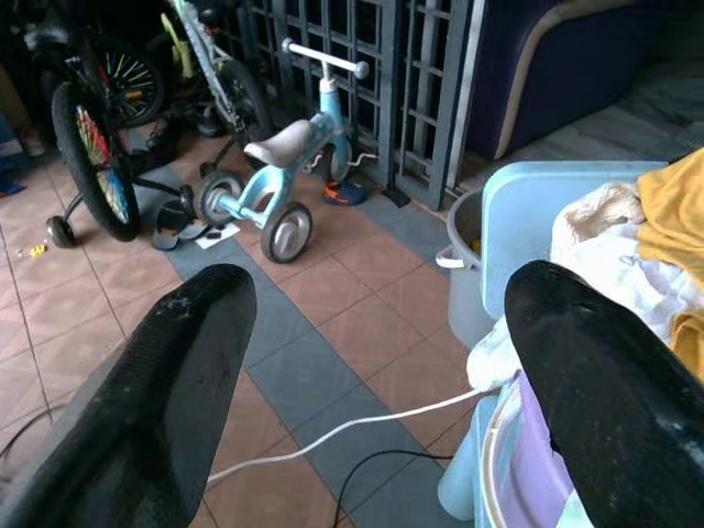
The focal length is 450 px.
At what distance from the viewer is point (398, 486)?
2.691ft

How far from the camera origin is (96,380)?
0.06m

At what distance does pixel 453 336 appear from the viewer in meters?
1.04

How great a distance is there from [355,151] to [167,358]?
142.3 centimetres

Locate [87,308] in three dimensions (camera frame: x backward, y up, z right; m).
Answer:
(-1.113, -0.117, -0.673)

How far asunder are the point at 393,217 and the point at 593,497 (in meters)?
1.29

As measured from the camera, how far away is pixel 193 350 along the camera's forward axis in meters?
0.07

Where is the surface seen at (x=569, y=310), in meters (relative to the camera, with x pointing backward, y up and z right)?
(-0.078, -0.009, 0.037)

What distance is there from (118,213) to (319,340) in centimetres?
68.2

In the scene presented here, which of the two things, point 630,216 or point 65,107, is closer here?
point 630,216

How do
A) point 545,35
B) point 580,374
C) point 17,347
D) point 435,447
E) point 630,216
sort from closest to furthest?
point 580,374, point 630,216, point 435,447, point 17,347, point 545,35

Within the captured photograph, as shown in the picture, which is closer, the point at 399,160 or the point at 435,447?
the point at 435,447

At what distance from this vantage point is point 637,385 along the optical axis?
2.43 inches

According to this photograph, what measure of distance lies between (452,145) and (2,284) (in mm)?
1297

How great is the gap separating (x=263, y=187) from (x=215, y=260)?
240 mm

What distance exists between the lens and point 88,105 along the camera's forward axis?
3.857 feet

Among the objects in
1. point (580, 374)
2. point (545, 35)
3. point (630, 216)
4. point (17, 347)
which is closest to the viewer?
point (580, 374)

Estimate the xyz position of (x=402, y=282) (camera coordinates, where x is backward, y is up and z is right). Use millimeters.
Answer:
(-1160, -52, 118)

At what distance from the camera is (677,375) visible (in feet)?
0.20

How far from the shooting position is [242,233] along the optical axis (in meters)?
1.30

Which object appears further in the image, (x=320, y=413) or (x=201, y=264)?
(x=201, y=264)

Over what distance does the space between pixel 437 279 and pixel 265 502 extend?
2.116 feet

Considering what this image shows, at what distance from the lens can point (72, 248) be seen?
4.155 ft
